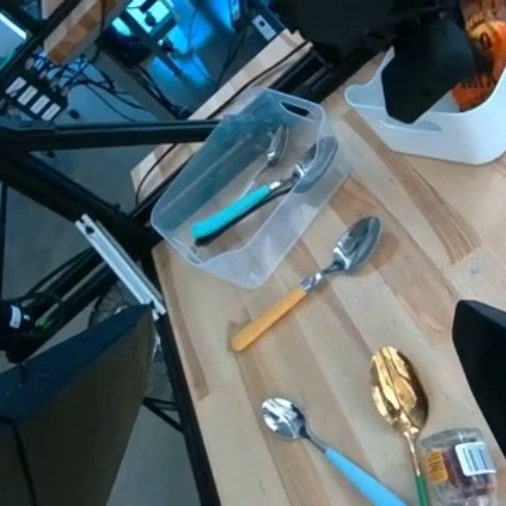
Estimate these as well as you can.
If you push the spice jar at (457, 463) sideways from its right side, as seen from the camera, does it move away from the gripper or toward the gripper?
toward the gripper
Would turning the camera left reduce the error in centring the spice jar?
no
